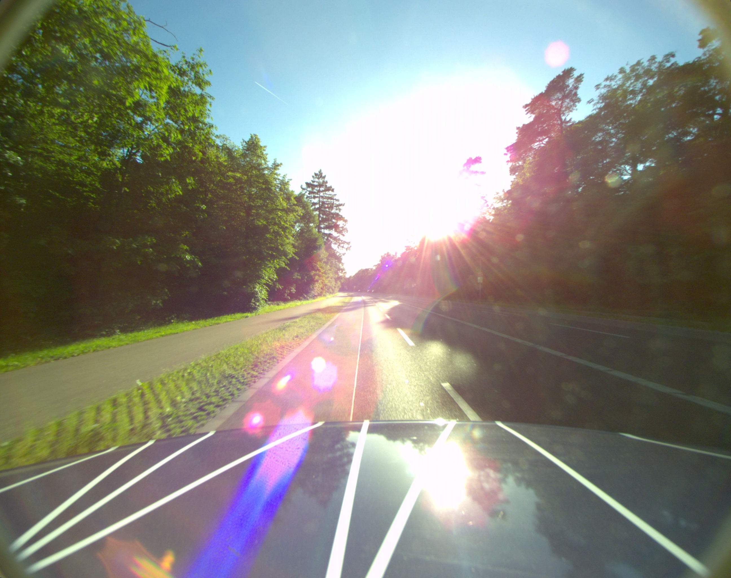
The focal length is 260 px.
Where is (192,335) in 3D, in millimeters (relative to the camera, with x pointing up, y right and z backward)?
(-1650, -6568, -9685)

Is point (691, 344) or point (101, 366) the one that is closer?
point (101, 366)

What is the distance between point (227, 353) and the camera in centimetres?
682

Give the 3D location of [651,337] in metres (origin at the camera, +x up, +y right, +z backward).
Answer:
(-1.33, 8.33, -7.50)

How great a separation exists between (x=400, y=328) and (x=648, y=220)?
15287 mm

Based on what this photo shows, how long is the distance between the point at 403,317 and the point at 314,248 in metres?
19.4

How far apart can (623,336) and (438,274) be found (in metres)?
46.8

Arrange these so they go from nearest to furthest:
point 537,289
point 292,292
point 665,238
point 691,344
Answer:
point 691,344, point 665,238, point 537,289, point 292,292

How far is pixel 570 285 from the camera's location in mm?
21563

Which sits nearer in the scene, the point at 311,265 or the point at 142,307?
the point at 142,307

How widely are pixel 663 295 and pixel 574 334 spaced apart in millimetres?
13787

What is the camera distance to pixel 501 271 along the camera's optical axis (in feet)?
103

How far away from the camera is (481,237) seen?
1444 inches

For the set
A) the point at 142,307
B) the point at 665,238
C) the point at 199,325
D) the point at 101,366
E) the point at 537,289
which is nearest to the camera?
the point at 101,366

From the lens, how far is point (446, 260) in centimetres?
4614

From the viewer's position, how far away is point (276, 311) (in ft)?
64.9

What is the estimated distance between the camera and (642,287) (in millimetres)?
15403

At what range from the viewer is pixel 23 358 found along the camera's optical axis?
655 cm

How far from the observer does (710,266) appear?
12.0 m

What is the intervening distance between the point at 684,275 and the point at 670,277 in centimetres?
47

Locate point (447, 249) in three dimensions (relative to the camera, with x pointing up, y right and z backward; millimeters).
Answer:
(8185, 15811, -50330)

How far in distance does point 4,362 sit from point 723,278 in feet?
87.5

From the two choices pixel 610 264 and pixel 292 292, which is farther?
pixel 292 292
